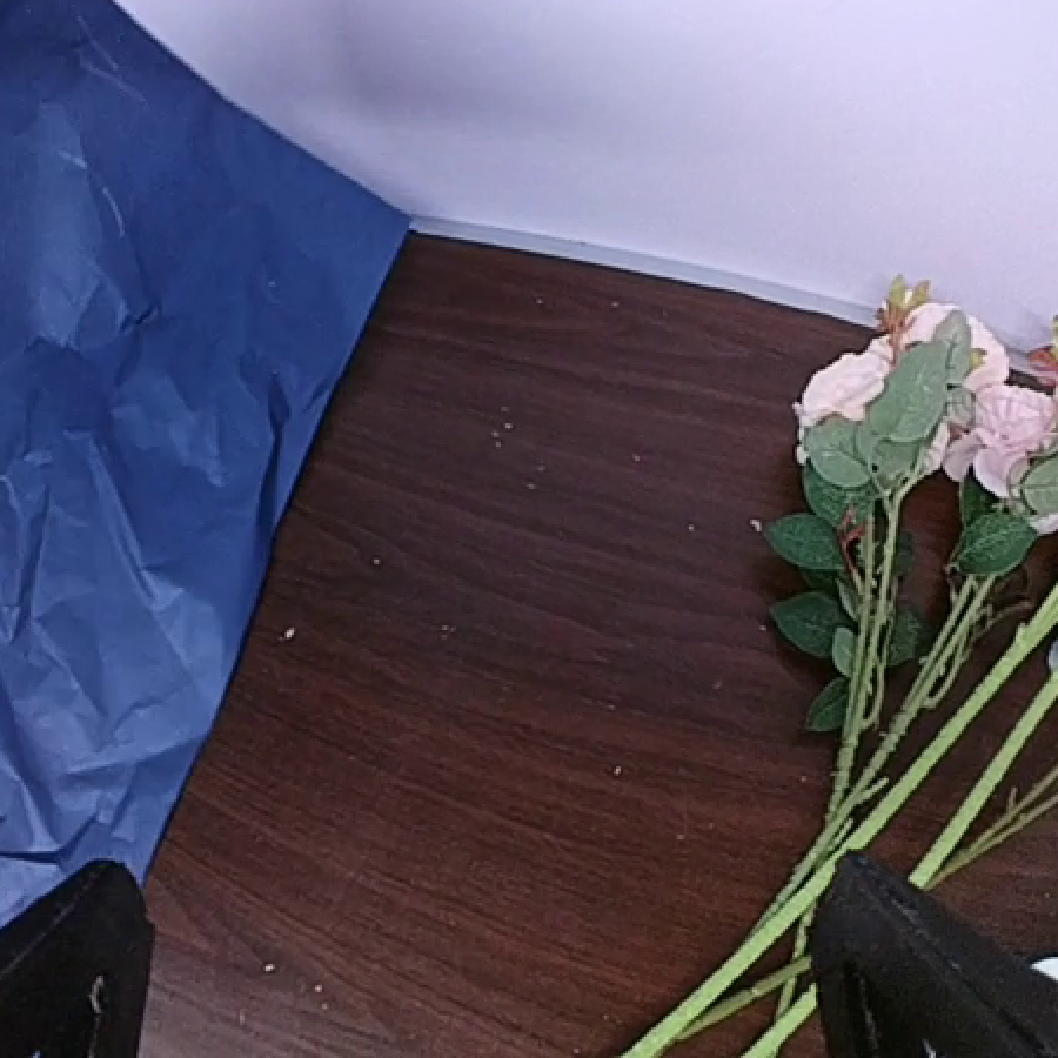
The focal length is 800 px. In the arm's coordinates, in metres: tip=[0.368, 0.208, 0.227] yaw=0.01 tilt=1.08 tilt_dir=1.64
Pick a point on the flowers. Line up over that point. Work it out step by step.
Flowers: at (993, 544)
Spot straight below the gripper: (542, 981)
Offset right in the image ≈ 0.217 m
Offset up in the image ≈ 0.155 m
Image right, in the arm's axes = (cos(yaw), sin(yaw)) = (cos(0.01), sin(0.01)) = (1.000, 0.010)
Image up, in the arm's axes = (-sin(yaw), cos(yaw)) = (-0.010, 1.000)
Move = offset right × image right + offset up × image up = 0.217 × (1.000, 0.010) + 0.155 × (-0.010, 1.000) = (0.215, 0.157) m
Goal = tip + move = (0.368, 0.208) + (0.215, 0.157) = (0.583, 0.365) m
Distance to move = √(0.215² + 0.157²) = 0.266 m
Lined up before the move (within 0.02 m)? 0.266 ≥ 0.02, so no
